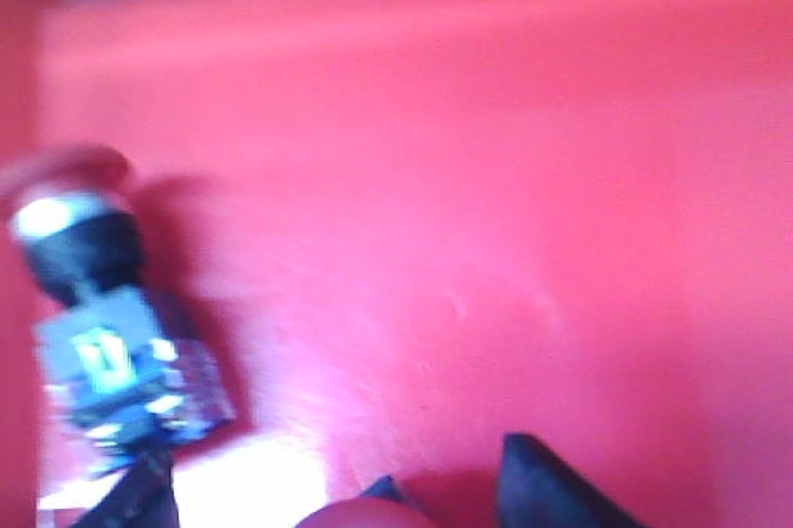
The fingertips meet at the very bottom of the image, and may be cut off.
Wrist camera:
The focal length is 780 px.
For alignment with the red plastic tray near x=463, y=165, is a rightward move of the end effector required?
Yes
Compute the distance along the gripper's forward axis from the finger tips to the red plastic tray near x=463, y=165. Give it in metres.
0.120 m
